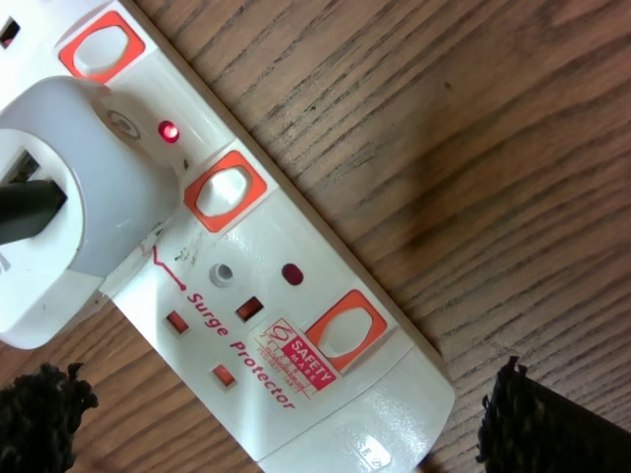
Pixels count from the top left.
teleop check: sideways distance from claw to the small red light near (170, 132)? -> left 3.3 centimetres
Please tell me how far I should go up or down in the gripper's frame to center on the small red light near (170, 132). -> up 4.7 centimetres
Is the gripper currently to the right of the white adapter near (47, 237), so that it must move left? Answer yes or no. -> yes
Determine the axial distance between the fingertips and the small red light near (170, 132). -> 5.1 centimetres
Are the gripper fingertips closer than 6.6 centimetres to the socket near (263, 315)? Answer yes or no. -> yes
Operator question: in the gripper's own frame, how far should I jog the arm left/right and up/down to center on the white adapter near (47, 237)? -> left 5.3 centimetres, up 3.1 centimetres
